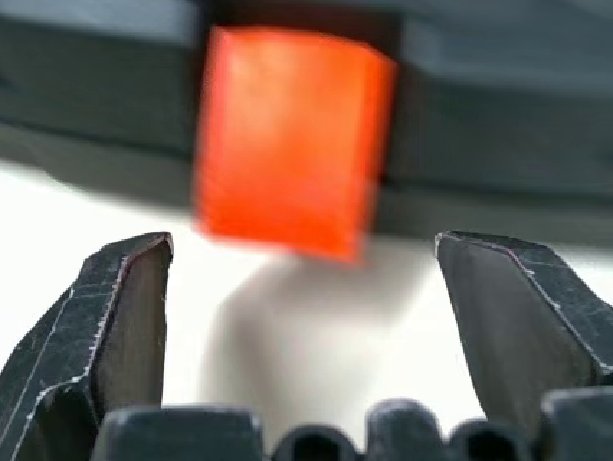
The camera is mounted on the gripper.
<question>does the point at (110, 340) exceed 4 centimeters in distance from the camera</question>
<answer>yes</answer>
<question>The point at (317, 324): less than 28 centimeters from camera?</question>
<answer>yes</answer>
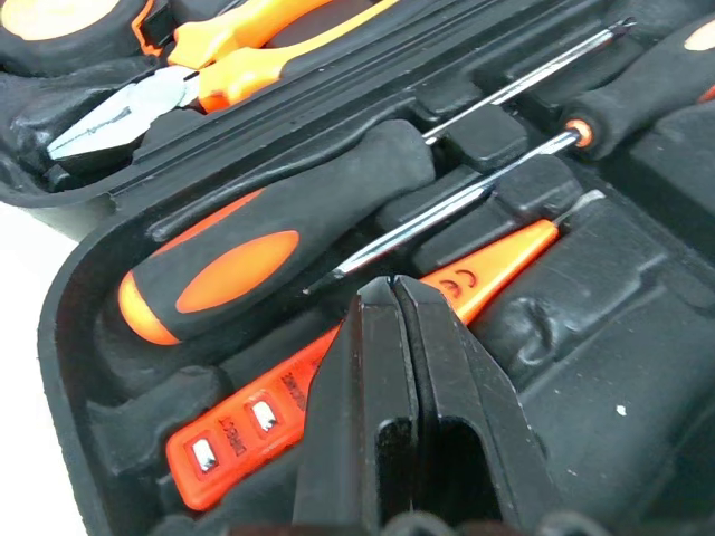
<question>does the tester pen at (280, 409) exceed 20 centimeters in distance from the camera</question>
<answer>no</answer>
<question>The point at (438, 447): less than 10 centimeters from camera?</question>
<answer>yes</answer>
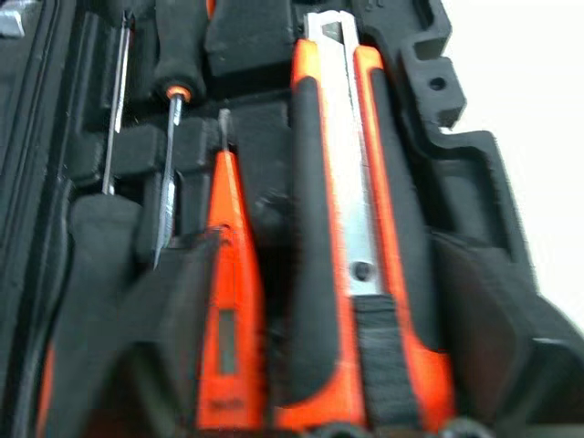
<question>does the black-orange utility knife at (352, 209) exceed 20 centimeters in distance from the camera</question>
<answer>no</answer>
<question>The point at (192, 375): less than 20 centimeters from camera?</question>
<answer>yes</answer>
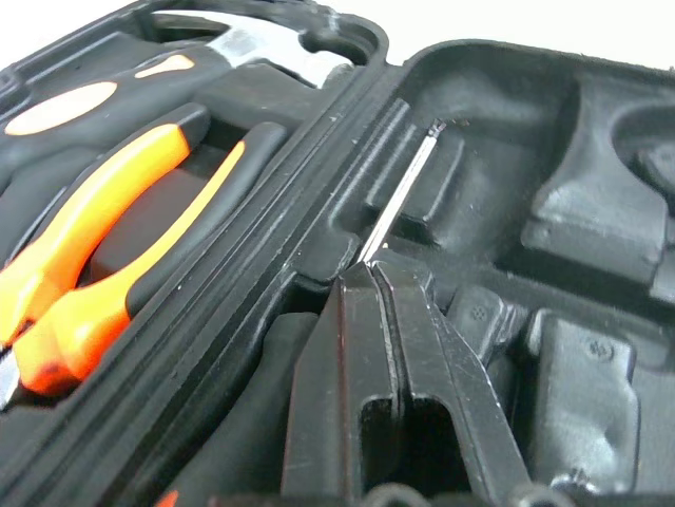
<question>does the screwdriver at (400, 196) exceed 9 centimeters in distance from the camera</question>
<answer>yes</answer>
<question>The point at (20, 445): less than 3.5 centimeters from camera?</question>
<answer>no</answer>
